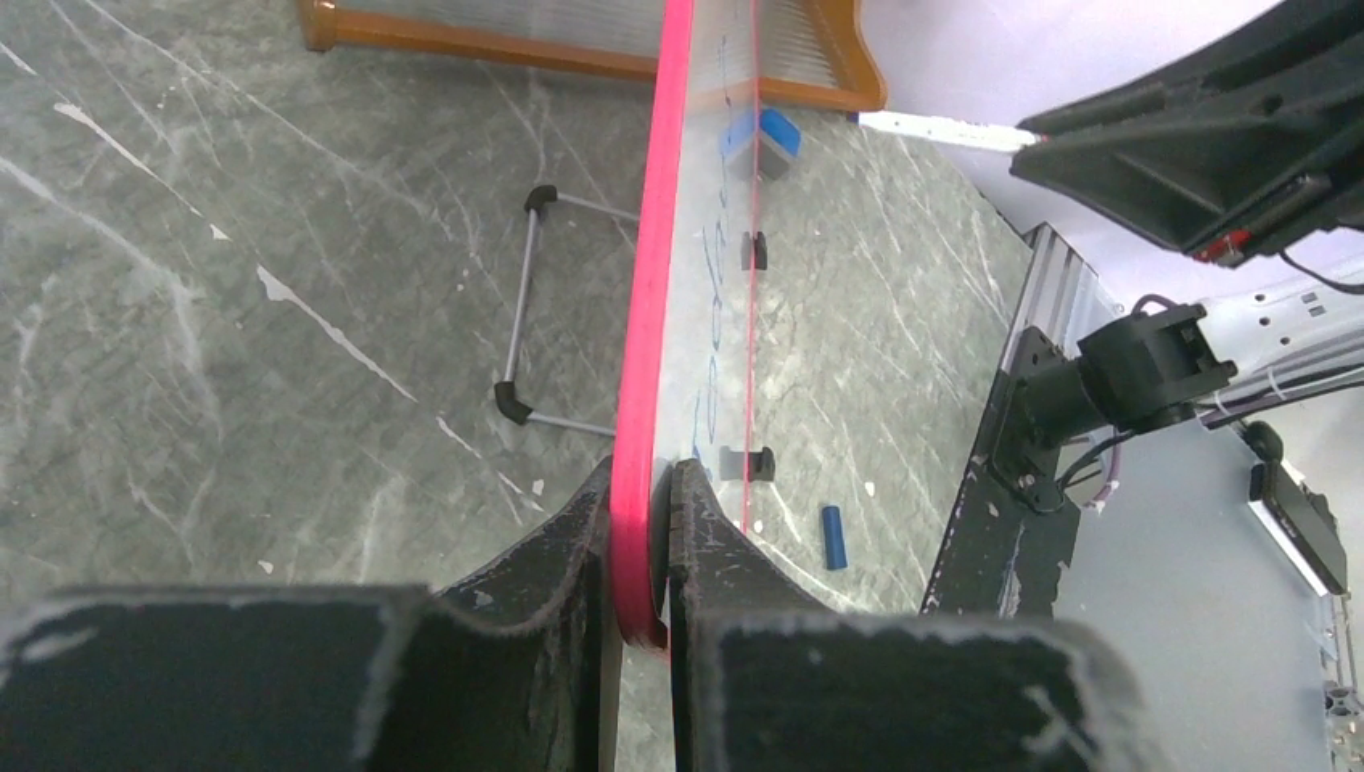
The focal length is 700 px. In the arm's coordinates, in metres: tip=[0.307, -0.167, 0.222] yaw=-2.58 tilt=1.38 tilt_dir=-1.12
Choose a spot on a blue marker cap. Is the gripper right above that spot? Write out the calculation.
Blue marker cap: pixel (835, 555)
Where the gripper would land: (651, 472)
Offset right in the picture ≈ 0.239 m
Offset up in the picture ≈ 0.054 m, ignoring height (the point only appears below the landing spot because of the viewpoint)
Picture right, in the arm's axes = (cos(yaw), sin(yaw)) = (cos(-2.58), sin(-2.58)) = (-0.846, -0.533)
Picture up, in the arm's axes = (-sin(yaw), cos(yaw)) = (0.533, -0.846)
Move = offset right * picture right + offset up * picture up = 0.239 * (-0.846, -0.533) + 0.054 * (0.533, -0.846) = (-0.173, -0.173) m
New position = tip + move = (0.307, -0.167) + (-0.173, -0.173) = (0.134, -0.340) m
Distance to move = sqrt((-0.173)^2 + (-0.173)^2) = 0.245 m
Lined up (within 0.02 m)? 0.245 >= 0.02, so no
